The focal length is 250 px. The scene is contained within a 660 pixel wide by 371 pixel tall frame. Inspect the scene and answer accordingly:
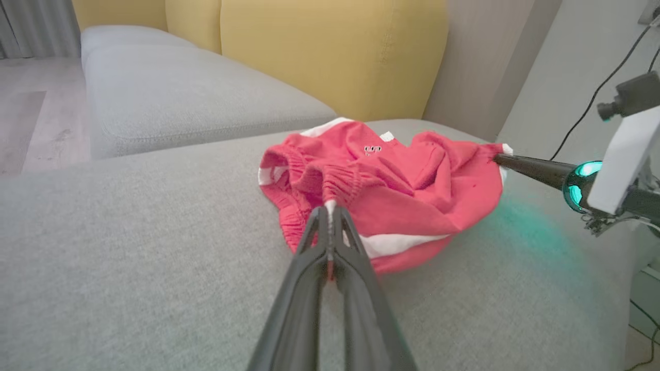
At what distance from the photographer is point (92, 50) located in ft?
3.40

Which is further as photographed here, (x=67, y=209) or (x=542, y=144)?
(x=542, y=144)

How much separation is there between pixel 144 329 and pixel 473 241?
270 mm

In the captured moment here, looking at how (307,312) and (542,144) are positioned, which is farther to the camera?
(542,144)

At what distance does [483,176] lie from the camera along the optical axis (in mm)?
266

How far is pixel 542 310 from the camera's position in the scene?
0.661 feet

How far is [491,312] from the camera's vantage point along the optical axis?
0.19 m

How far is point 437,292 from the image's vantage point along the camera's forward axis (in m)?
0.19

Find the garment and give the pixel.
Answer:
(392, 191)

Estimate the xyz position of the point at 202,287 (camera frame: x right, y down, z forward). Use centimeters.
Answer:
(-8.3, 5.9, 16.1)

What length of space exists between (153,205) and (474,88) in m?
0.88

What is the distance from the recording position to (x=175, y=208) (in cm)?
21.8

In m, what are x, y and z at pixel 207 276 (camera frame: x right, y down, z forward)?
(-0.083, 0.054, 0.168)

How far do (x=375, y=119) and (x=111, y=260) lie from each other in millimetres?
693

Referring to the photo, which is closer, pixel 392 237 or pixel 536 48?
pixel 392 237

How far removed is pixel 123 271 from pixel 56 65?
3.12 metres

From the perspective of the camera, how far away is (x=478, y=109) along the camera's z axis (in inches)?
30.30

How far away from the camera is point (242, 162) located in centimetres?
30.2
